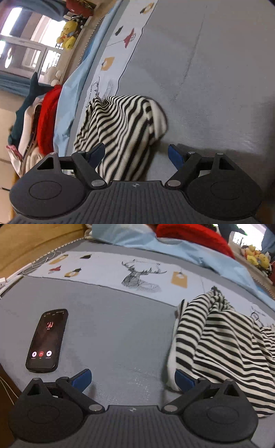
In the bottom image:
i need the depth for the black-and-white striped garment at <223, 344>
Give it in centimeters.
21.0 centimeters
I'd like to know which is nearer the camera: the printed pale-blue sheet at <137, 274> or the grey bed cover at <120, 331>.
the grey bed cover
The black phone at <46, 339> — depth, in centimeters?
22.3 centimeters
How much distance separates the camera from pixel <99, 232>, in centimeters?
60.1 centimeters
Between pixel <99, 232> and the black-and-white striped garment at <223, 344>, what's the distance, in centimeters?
91.4 centimeters
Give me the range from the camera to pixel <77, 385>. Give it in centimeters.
10.3 centimeters
